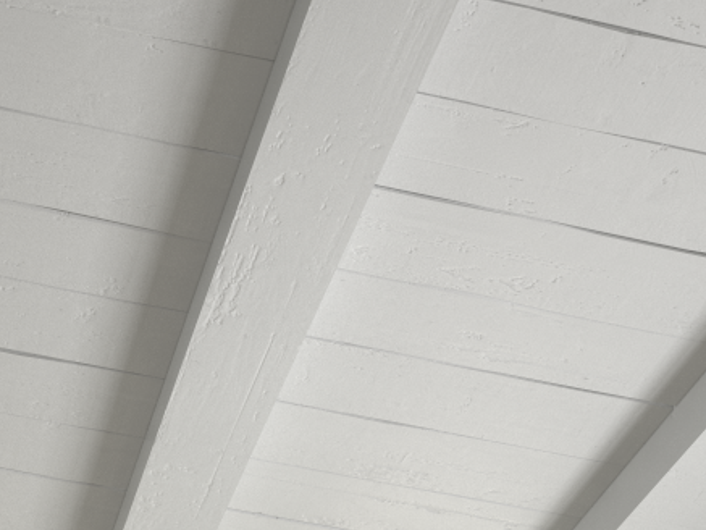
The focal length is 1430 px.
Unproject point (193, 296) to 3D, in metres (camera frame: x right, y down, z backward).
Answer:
(-0.26, 0.05, -2.29)

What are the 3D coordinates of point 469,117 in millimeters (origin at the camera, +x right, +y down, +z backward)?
(157, -203, -2019)

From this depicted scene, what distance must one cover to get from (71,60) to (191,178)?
27 cm

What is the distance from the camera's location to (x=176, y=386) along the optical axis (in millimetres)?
2316

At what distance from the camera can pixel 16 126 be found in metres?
2.02

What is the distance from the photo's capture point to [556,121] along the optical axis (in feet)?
6.65

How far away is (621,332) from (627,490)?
395mm

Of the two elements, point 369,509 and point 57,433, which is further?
point 369,509

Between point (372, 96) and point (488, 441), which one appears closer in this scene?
point (372, 96)

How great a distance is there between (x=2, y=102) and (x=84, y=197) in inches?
8.3

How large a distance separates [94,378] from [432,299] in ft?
2.00

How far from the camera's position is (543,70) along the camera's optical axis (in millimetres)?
1958

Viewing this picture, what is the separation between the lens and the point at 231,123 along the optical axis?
6.63ft

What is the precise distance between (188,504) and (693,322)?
3.06 feet

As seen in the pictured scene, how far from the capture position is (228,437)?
2.42 m

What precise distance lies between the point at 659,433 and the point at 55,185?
1.14 m

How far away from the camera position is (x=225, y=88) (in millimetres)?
1971

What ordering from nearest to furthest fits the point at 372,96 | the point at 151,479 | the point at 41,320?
the point at 372,96 → the point at 41,320 → the point at 151,479

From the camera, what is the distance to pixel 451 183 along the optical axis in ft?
6.93

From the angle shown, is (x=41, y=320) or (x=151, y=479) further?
(x=151, y=479)

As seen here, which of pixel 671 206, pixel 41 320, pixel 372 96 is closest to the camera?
pixel 372 96

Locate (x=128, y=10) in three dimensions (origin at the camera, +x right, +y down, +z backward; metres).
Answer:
(-0.29, -0.33, -1.87)

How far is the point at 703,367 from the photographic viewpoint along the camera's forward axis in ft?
7.98
